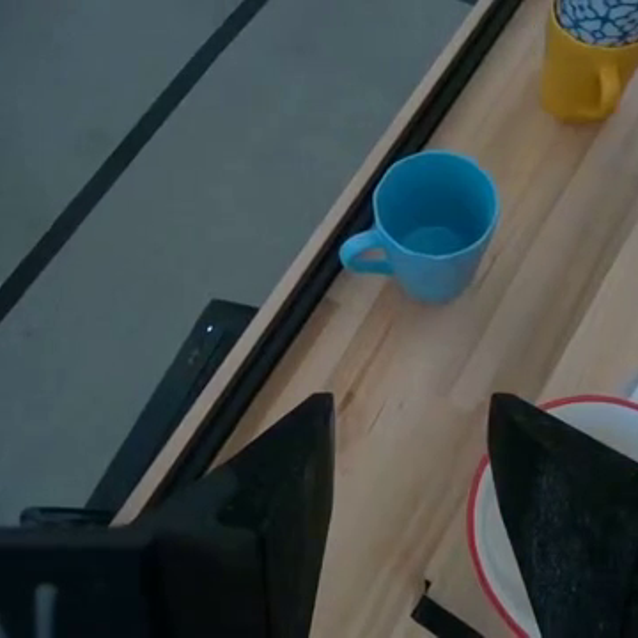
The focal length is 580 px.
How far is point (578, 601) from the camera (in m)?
0.073
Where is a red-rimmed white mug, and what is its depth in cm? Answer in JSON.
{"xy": [631, 422], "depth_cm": 18.7}
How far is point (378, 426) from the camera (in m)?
0.448
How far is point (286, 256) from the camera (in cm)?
149.3
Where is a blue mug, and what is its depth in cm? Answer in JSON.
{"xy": [426, 238], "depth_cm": 49.1}
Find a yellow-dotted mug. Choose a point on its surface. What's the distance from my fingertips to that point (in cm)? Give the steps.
Where the fingertips would meet: pixel (422, 424), depth ≈ 11.0 cm
Yellow-dotted mug: pixel (587, 71), depth ≈ 45.0 cm
Forward = object depth − fingertip depth = 45.0 − 11.0 = 34.0 cm
Right of the fingertips ≈ 16.2 cm
Down from the fingertips ≈ -21.9 cm
Straight-line distance = √(forward² + right² + down²) = √(34.0² + 16.2² + (-21.9)²) = 43.6 cm
